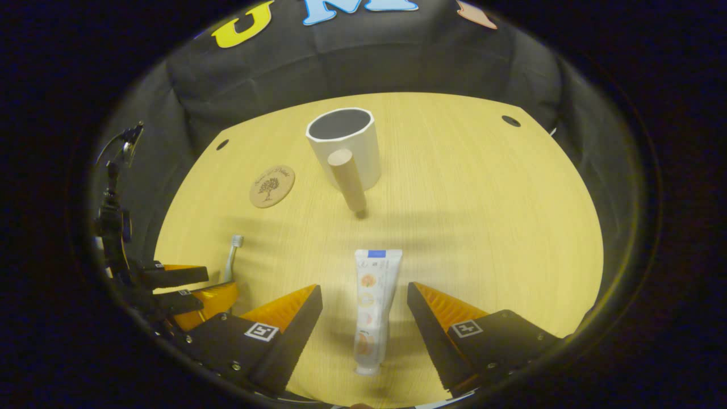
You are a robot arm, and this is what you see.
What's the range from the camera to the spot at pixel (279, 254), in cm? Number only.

20.9

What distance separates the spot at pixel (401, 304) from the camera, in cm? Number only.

16.0

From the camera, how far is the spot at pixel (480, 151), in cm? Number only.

24.4

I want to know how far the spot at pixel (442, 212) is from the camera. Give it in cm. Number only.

20.4

